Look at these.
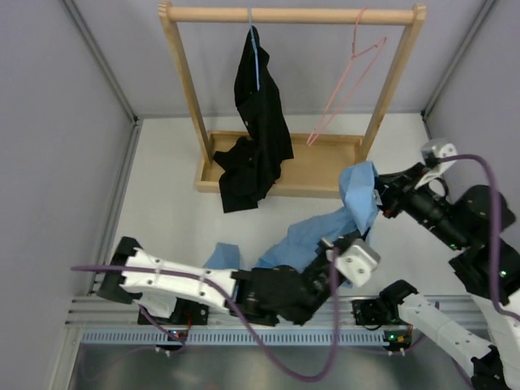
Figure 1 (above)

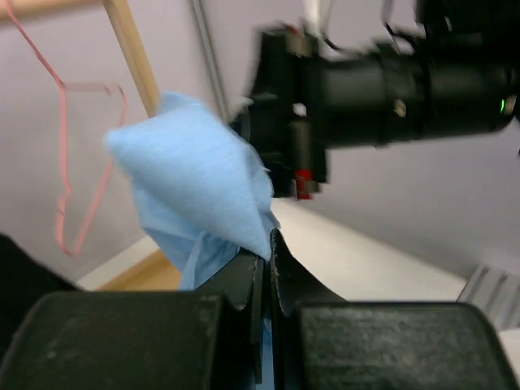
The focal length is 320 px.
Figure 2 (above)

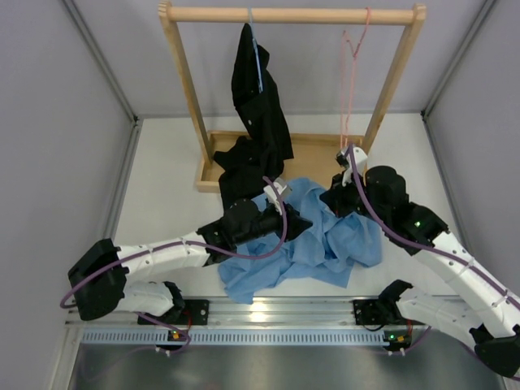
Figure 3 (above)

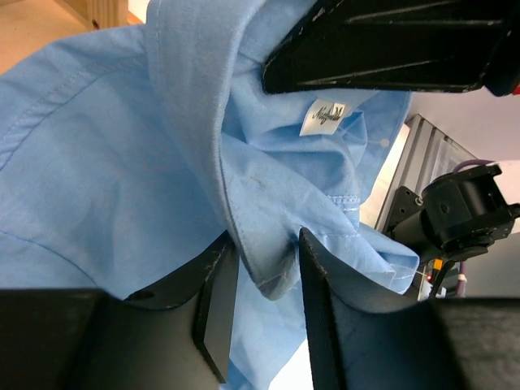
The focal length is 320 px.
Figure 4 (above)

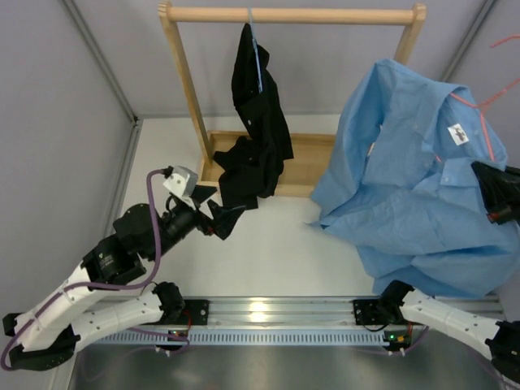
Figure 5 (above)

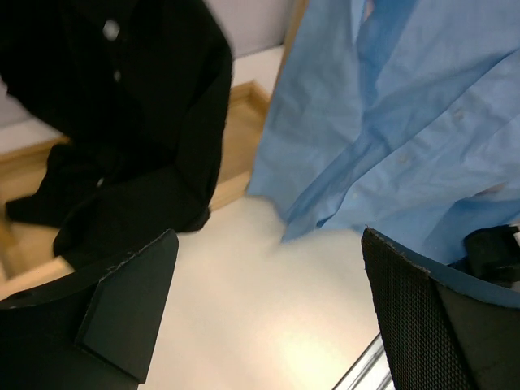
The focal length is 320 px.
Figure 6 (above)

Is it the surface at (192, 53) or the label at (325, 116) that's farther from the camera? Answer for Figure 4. the label at (325, 116)
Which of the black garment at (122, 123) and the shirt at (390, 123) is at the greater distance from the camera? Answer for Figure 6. the black garment
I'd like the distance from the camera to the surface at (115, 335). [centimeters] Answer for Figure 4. 4.2 centimetres
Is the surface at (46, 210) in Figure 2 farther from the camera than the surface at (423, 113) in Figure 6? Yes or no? yes
